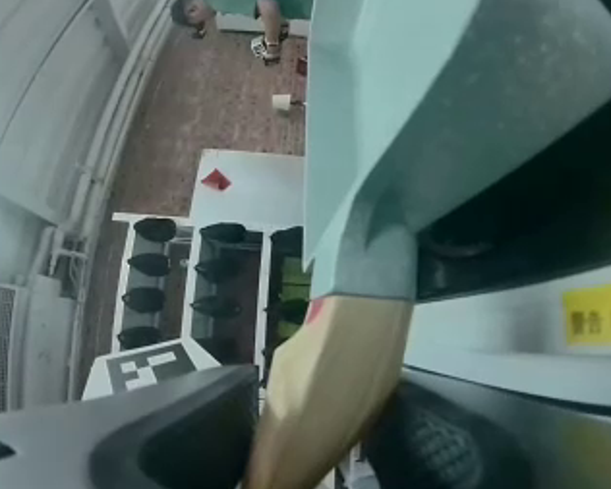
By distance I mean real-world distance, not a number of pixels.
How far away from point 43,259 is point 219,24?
2899 mm

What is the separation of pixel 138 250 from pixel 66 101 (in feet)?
5.249

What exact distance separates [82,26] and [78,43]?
178 millimetres

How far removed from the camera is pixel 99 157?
210.3 centimetres

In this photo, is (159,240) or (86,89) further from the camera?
(86,89)

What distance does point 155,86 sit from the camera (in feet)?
8.770

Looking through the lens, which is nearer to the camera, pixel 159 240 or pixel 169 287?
pixel 159 240

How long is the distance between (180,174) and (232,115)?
78.9 cm

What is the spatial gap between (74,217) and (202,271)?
120.6 cm

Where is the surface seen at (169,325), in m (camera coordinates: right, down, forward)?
(-0.949, 0.573, 1.913)

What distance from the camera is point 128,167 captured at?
2422 mm

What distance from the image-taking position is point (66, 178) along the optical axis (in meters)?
2.055

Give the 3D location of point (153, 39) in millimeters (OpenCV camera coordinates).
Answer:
(-1636, -2159, 2498)

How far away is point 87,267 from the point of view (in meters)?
2.052

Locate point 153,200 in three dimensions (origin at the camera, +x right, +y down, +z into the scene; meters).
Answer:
(-1.326, -0.377, 2.370)

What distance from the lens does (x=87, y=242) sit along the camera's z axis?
6.588 ft

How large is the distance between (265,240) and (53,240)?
1.632 meters

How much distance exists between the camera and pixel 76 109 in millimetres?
2042

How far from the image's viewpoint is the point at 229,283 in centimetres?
177.8

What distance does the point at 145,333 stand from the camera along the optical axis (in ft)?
4.942
